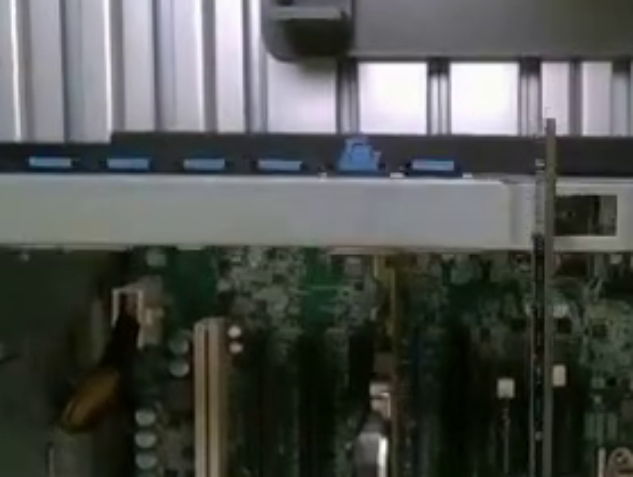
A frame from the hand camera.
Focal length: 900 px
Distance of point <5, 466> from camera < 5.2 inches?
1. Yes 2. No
2. No
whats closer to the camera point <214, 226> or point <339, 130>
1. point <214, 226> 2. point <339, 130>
1. point <214, 226>
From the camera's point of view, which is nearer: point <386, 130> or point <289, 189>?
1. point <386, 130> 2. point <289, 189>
2. point <289, 189>
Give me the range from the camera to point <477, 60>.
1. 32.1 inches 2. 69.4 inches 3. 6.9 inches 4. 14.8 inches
4. 14.8 inches
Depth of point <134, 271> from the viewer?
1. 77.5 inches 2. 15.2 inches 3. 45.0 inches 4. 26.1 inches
2. 15.2 inches
